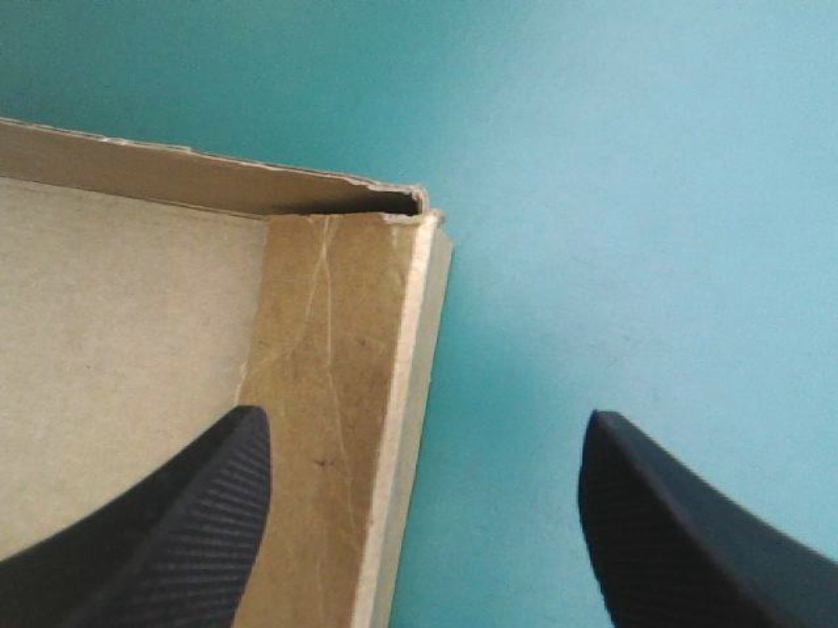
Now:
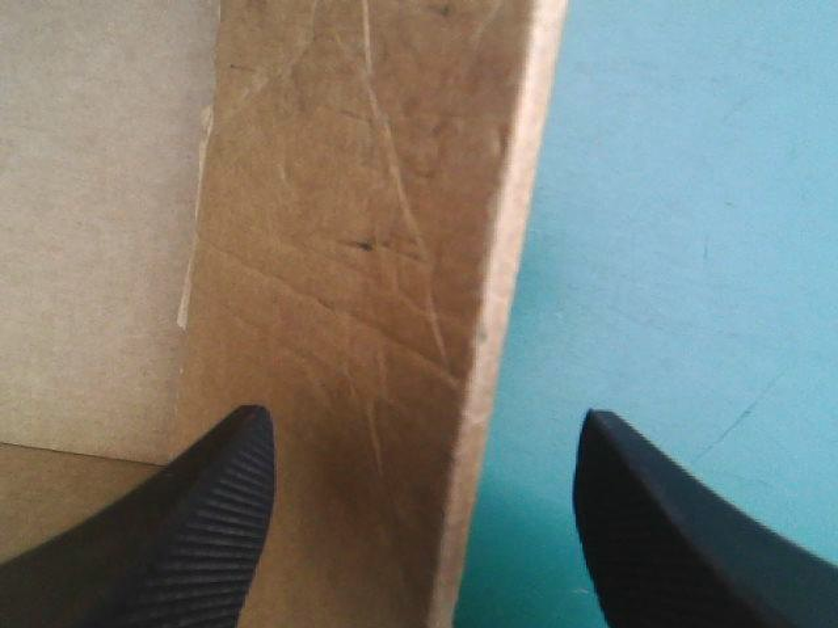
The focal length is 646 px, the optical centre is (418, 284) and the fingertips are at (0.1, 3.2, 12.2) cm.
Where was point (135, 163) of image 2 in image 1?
[200, 390]
